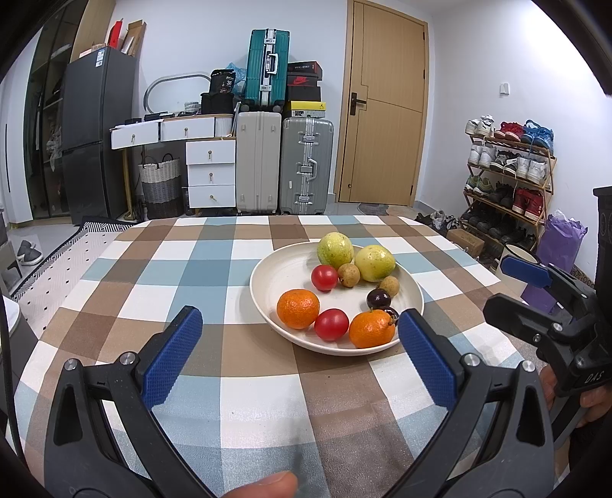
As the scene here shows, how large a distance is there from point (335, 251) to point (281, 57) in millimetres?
1908

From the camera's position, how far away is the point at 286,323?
0.824 ft

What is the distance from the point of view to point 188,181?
1876 millimetres

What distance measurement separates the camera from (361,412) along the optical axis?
0.17 meters

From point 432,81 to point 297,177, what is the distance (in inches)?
85.92

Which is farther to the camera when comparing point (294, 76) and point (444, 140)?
point (444, 140)

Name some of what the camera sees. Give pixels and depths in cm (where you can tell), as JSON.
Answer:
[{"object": "shoe rack", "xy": [505, 169]}, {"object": "checked tablecloth", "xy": [153, 268], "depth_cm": 34.6}, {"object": "dark fridge", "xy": [96, 130]}, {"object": "cream plate", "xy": [275, 276], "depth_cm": 35.0}]

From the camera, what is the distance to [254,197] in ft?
6.11

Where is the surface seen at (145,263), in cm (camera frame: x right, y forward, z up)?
(-27.7, 35.7, -4.2)

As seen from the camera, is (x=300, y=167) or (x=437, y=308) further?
(x=300, y=167)

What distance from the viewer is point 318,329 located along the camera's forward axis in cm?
24.2

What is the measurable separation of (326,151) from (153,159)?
155.2 cm

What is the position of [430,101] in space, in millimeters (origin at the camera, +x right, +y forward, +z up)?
(1586, 2153, 1673)

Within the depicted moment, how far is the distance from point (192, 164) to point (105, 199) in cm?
93.1

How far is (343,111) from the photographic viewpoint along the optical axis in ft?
7.05

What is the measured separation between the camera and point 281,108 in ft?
5.54

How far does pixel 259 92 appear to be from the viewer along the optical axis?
5.305ft

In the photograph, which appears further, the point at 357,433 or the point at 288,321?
the point at 288,321
